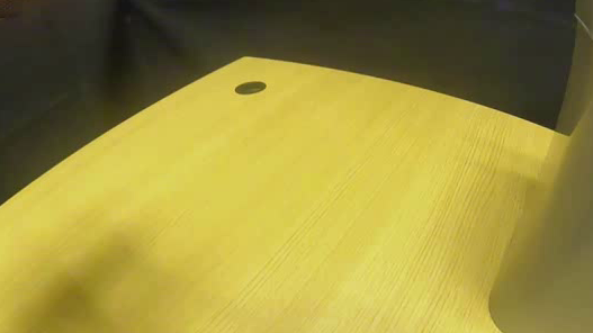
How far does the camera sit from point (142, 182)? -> 16.2 inches
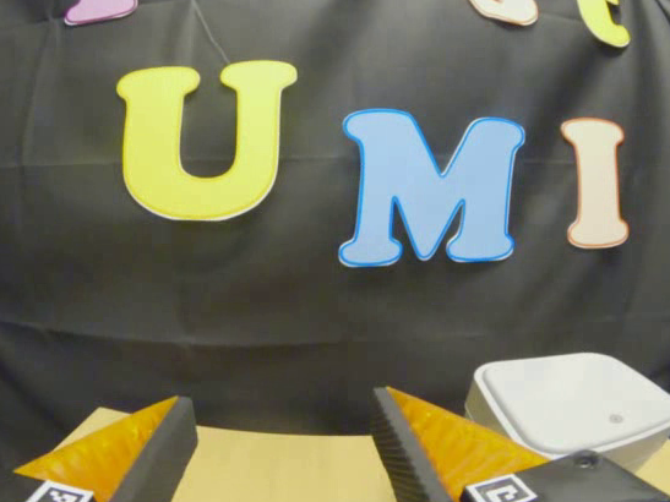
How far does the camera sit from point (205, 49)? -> 21.9 inches
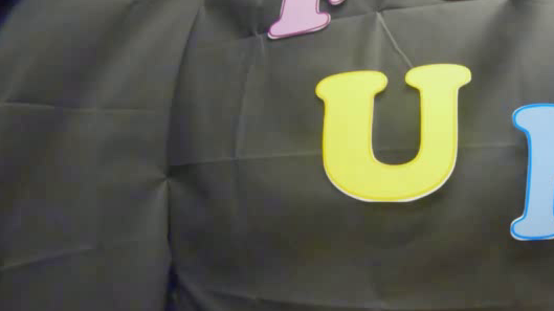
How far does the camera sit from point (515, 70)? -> 19.6 inches
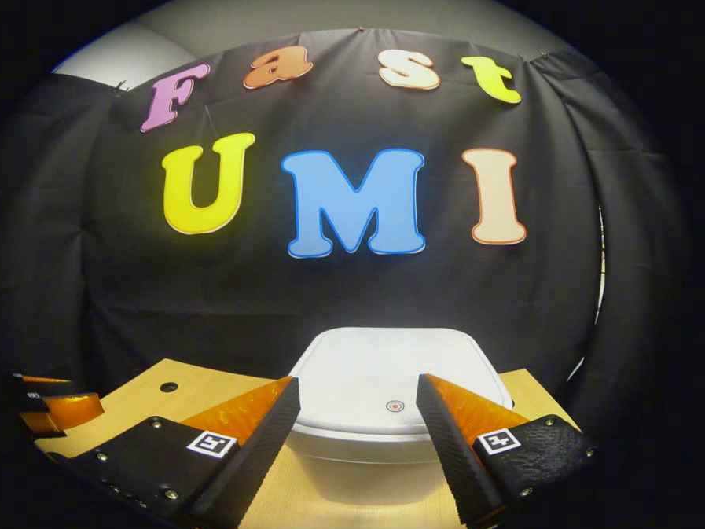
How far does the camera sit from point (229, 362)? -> 25.3 inches
